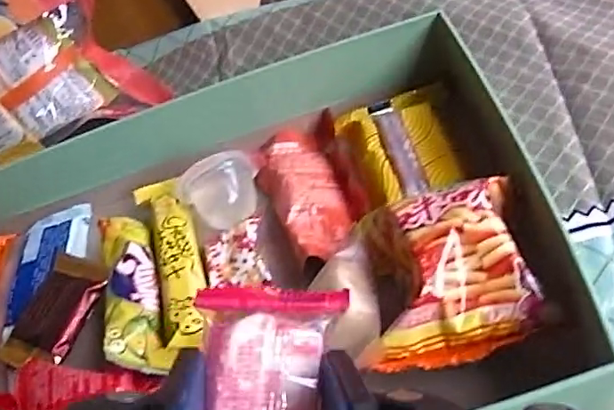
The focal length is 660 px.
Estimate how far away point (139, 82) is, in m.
0.489
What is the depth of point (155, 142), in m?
0.397
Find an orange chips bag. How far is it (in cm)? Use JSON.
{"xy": [477, 300], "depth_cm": 23.4}
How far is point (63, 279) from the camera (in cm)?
36.0
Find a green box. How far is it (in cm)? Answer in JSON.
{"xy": [275, 99], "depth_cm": 38.1}
